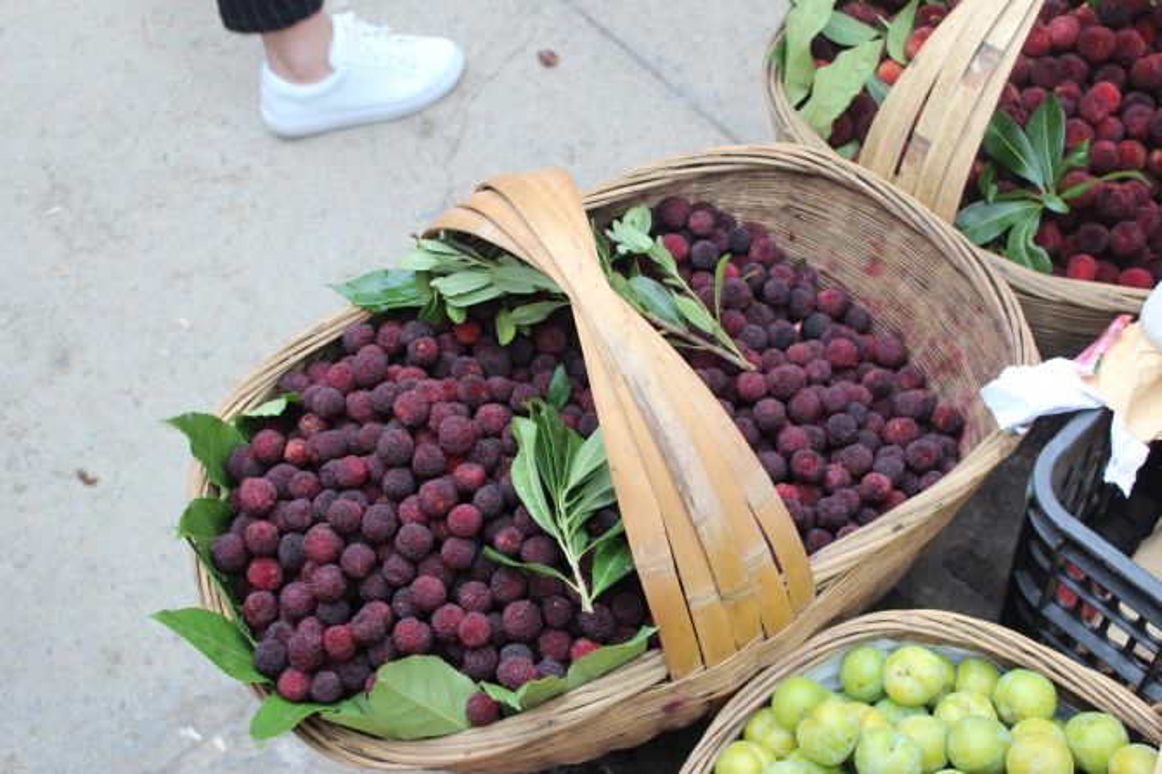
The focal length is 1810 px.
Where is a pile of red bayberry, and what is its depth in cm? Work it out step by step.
Position in the image: (451, 447)
Endpoints: (217, 567), (903, 348)
Span in pixels = sqrt((903 - 217)^2 + (567 - 348)^2) = 720 px
Physical span: about 50.8 cm
Depth = focal length * physical span / span in pixels = 1810 * 50.8 / 720 = 127.7 cm
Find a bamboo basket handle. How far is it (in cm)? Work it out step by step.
Position in the image: (658, 440)
Endpoints: (516, 177), (759, 634)
Span in pixels = sqrt((759 - 516)^2 + (634 - 177)^2) = 518 px
Physical span: about 32.7 cm
Depth = focal length * physical span / span in pixels = 1810 * 32.7 / 518 = 114.3 cm
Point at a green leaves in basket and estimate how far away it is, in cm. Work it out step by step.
Position in the image: (567, 496)
Endpoints: (553, 374), (591, 608)
Span in pixels = sqrt((591 - 553)^2 + (608 - 374)^2) = 237 px
Physical span: about 16.0 cm
Depth = focal length * physical span / span in pixels = 1810 * 16.0 / 237 = 122.2 cm
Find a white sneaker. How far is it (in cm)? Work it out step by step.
Position in the image: (362, 80)
Endpoints: (262, 109), (461, 52)
Span in pixels = sqrt((461 - 262)^2 + (109 - 52)^2) = 207 px
Physical span: about 22.8 cm
Depth = focal length * physical span / span in pixels = 1810 * 22.8 / 207 = 199.4 cm
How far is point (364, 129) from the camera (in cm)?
201.4
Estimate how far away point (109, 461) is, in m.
1.740
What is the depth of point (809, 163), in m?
1.403
